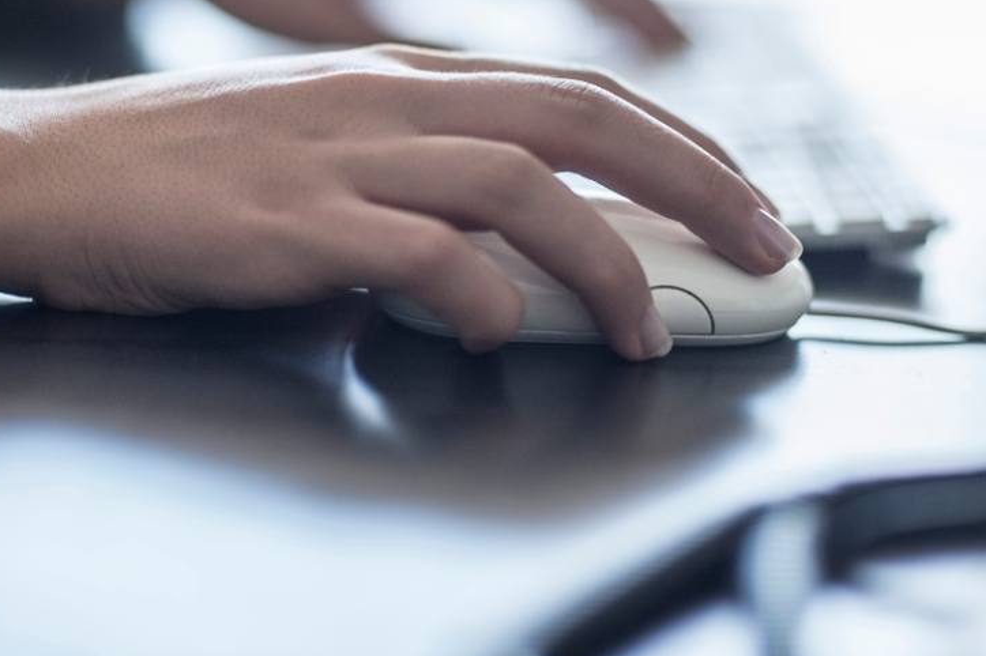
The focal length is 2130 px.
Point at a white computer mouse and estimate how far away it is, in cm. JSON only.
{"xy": [670, 278], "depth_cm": 52.4}
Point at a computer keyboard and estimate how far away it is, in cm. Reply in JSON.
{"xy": [789, 131], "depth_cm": 62.0}
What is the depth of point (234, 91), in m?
0.542
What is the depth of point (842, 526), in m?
0.470
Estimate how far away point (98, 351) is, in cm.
51.1
